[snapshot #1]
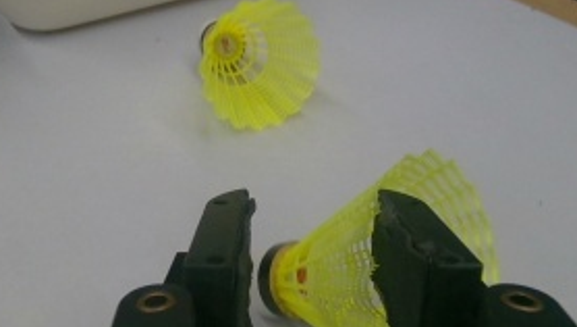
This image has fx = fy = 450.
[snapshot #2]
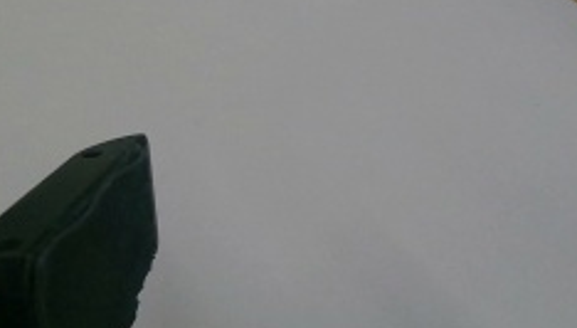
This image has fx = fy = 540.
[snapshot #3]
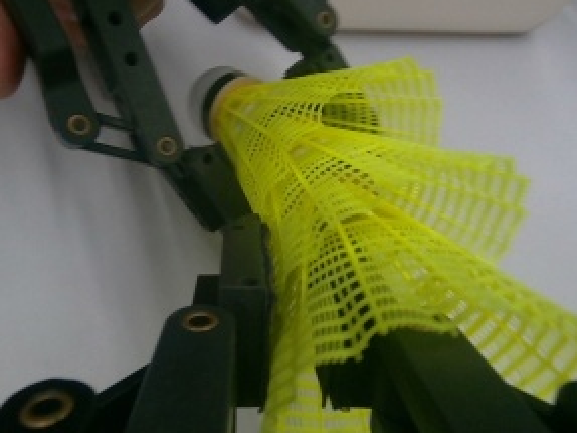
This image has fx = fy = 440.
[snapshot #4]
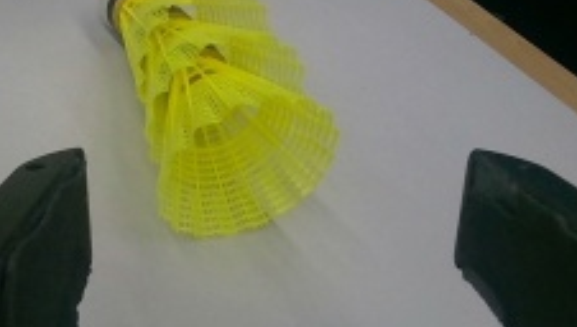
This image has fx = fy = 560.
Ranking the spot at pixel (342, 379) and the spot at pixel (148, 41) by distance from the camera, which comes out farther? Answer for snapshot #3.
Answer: the spot at pixel (148, 41)
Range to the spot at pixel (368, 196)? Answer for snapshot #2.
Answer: 20.4 centimeters
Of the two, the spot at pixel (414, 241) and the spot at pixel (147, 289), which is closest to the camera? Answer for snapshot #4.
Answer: the spot at pixel (147, 289)
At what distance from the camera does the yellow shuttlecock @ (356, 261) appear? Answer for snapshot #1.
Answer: 11.2 centimeters
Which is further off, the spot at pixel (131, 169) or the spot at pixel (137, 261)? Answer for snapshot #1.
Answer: the spot at pixel (131, 169)
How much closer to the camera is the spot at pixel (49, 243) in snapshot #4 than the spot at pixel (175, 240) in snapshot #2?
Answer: 9.6 centimeters
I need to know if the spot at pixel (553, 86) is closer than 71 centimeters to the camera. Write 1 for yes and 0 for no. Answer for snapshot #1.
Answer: 1
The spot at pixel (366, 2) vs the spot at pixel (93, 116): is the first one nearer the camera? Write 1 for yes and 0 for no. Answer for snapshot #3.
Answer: 0
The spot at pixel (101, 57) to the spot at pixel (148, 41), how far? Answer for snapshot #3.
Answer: 12.1 centimeters
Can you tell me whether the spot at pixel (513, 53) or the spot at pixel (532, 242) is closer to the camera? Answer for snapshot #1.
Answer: the spot at pixel (532, 242)
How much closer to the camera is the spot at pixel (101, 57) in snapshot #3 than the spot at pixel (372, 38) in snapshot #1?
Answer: 20.7 centimeters
